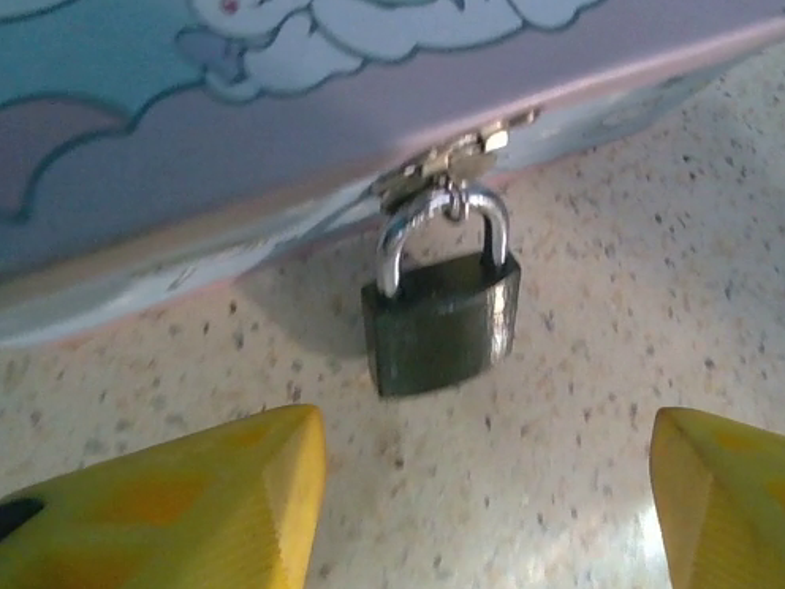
<question>Which side edge, right or left, could the pastel tin box at x=227, y=26 reach only after the longer sideways trip?</question>
<answer>right</answer>
<question>Would swinging the camera left bring the pastel tin box at x=227, y=26 closer to the middle of the image?</question>
<answer>yes</answer>
